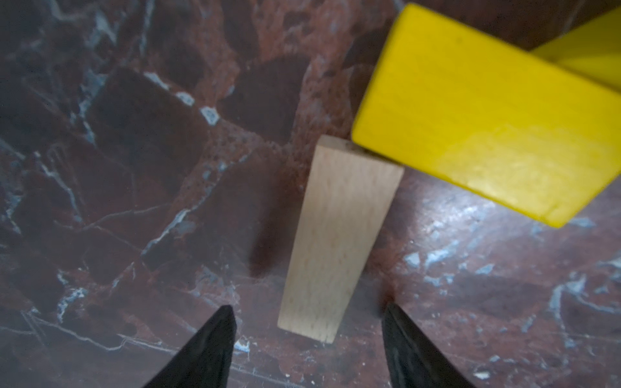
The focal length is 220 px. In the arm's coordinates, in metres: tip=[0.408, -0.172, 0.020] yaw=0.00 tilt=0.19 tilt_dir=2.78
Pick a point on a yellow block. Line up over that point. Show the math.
Yellow block: at (471, 111)
Going straight down, the gripper lands at: (309, 316)
Gap right in the image ≈ 0.038 m
Gap up in the image ≈ 0.080 m
Image right, in the arm's axes = (cos(yaw), sin(yaw)) = (cos(0.00), sin(0.00)) = (1.000, 0.000)
Image up, in the arm's axes = (-sin(yaw), cos(yaw)) = (0.000, 1.000)
Move = gap right × image right + gap up × image up = 0.038 × (1.000, 0.000) + 0.080 × (0.000, 1.000) = (0.038, 0.080) m
New position = tip + move = (0.408, -0.172) + (0.038, 0.080) = (0.446, -0.092) m
Length of the move = √(0.038² + 0.080²) = 0.089 m
Lined up already (within 0.02 m)? 0.089 ≥ 0.02, so no
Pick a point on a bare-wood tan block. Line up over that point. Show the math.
Bare-wood tan block: at (354, 179)
Going straight down, the gripper lands at: (309, 316)
Gap right in the image ≈ 0.014 m
Gap up in the image ≈ 0.063 m
Image right, in the arm's axes = (cos(yaw), sin(yaw)) = (cos(0.00), sin(0.00)) = (1.000, 0.000)
Image up, in the arm's axes = (-sin(yaw), cos(yaw)) = (0.000, 1.000)
Move = gap right × image right + gap up × image up = 0.014 × (1.000, 0.000) + 0.063 × (0.000, 1.000) = (0.014, 0.063) m
New position = tip + move = (0.408, -0.172) + (0.014, 0.063) = (0.422, -0.109) m
Length of the move = √(0.014² + 0.063²) = 0.065 m
Lined up already (within 0.02 m)? 0.065 ≥ 0.02, so no
